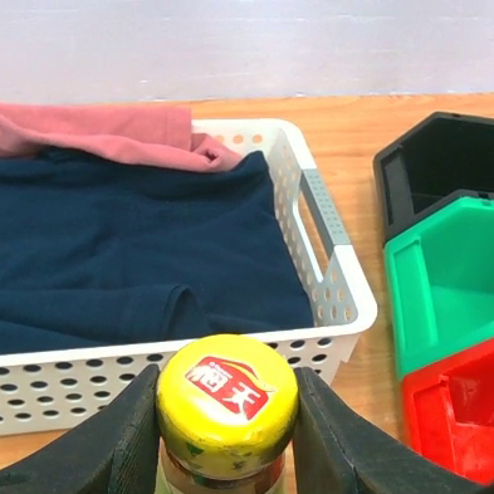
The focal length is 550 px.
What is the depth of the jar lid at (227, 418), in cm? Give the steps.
True size: about 3.4 cm
Opposite edges: (227, 334), (227, 479)
Size in the image = 479 - 334 = 145 px
Distance from the camera = focal length * true size / size in the image = 550 * 3.4 / 145 = 12.9 cm
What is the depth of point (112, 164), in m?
0.369
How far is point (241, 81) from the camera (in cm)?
58.7
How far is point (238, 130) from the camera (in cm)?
41.0
